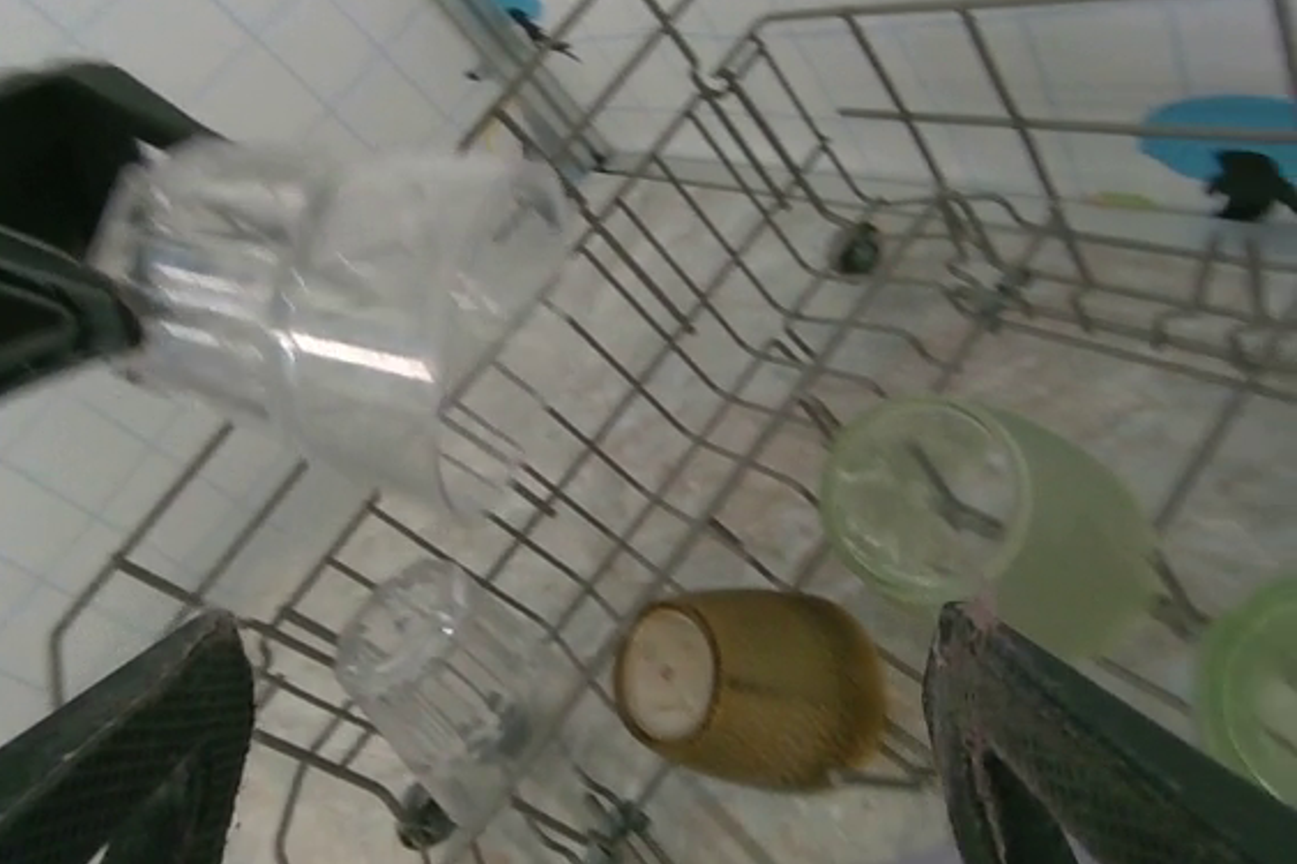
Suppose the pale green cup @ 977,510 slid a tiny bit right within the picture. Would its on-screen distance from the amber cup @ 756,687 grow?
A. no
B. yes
B. yes
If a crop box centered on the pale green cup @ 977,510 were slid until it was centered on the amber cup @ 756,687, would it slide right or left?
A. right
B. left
B. left
